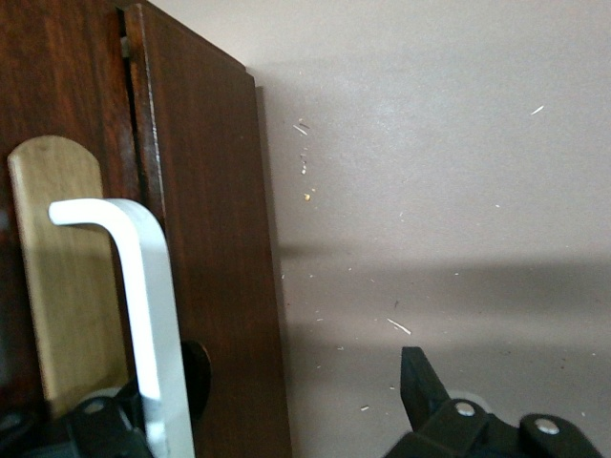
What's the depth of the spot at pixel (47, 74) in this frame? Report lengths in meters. 0.124 meters
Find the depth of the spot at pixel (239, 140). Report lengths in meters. 0.223 meters
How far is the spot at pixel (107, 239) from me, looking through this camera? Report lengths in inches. 5.4 inches
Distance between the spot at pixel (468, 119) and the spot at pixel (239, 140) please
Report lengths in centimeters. 13.6 centimeters
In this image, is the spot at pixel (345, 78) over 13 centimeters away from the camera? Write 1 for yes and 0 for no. 1
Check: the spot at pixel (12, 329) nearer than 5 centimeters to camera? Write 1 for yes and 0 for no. 0
